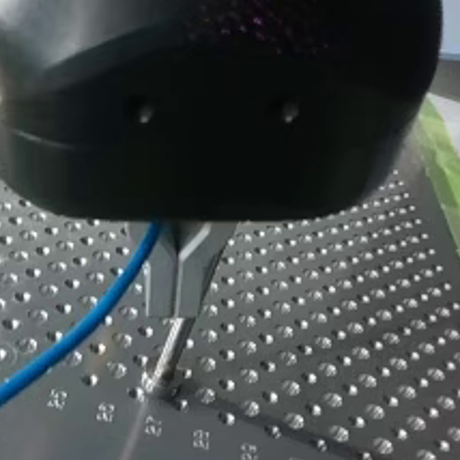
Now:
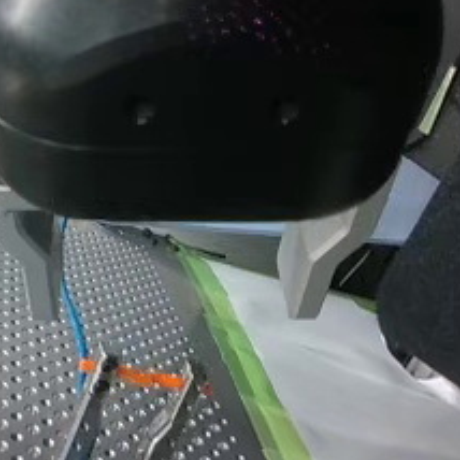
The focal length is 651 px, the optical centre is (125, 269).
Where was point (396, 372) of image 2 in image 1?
out of view
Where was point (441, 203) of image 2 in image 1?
out of view
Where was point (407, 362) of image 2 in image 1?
out of view
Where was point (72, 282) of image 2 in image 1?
hidden
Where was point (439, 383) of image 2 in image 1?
out of view
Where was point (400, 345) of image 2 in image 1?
out of view
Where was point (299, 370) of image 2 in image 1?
out of view
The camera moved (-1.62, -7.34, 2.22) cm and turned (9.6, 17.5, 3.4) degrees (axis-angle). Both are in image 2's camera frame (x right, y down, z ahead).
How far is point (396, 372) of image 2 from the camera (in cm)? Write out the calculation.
Match in image 1: out of view, so can't triangulate
Depth by eye ~ 78.7 cm
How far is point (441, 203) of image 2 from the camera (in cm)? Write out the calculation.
Match in image 1: out of view, so can't triangulate
Depth by eye ~ 84.0 cm
